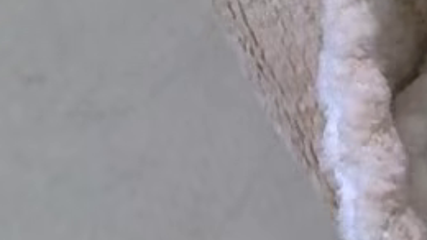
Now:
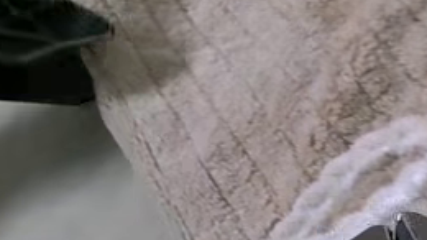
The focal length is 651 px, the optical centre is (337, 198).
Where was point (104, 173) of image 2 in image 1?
out of view
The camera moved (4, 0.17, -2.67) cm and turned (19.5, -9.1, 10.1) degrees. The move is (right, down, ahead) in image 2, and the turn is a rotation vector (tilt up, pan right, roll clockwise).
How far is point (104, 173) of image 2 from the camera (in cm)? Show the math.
In image 1: out of view, so can't triangulate
Estimated depth ≈ 23.4 cm
